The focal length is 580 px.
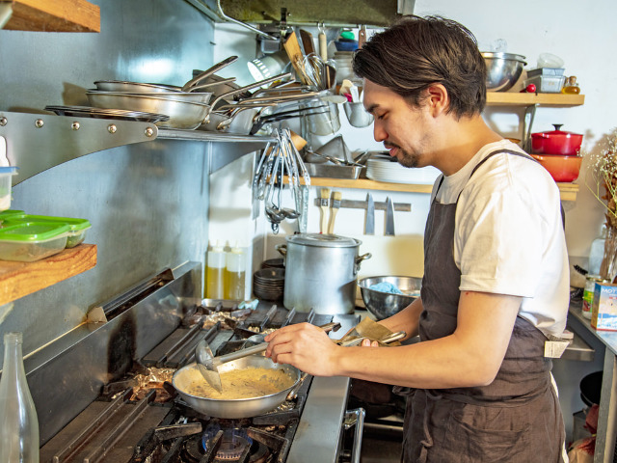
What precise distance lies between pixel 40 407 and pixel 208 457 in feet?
1.11

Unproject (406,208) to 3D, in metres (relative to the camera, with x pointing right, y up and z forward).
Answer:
(0.45, 0.10, 2.68)

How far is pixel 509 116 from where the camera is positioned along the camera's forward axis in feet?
8.60

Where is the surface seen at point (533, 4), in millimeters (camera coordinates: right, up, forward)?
(976, 985, 2531)

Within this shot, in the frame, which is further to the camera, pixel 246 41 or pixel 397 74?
pixel 246 41

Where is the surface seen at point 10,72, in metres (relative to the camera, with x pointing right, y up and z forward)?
(-0.54, 0.29, 1.05)

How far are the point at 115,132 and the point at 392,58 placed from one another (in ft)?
1.71

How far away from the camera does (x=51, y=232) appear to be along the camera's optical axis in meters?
0.73

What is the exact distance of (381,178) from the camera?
245cm

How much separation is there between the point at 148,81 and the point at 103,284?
61cm

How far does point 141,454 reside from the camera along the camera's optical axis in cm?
112

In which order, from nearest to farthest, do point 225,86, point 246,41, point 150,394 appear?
point 150,394 < point 225,86 < point 246,41

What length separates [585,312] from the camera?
2.22 m

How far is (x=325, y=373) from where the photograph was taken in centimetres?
112

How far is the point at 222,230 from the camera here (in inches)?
94.3

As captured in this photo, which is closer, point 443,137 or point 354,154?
point 443,137

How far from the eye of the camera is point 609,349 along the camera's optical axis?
1937mm

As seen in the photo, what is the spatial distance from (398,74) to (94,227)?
32.4 inches

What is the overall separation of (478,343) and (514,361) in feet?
0.75

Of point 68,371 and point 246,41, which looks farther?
point 246,41

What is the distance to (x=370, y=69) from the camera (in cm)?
113

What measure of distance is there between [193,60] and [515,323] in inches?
60.6

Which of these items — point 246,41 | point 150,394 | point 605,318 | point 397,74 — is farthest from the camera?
point 246,41
